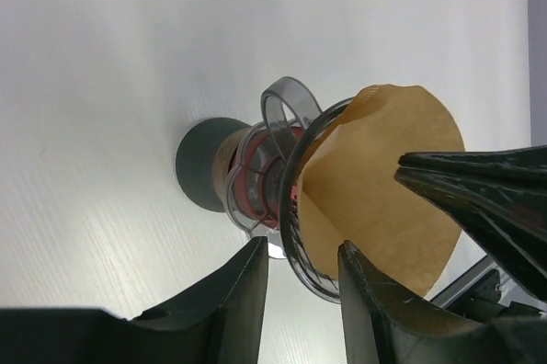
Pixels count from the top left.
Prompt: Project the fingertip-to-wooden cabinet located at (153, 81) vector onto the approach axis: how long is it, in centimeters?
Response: I can't find the wooden cabinet in this picture.

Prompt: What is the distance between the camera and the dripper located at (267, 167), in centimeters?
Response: 20.2 centimeters from the camera.

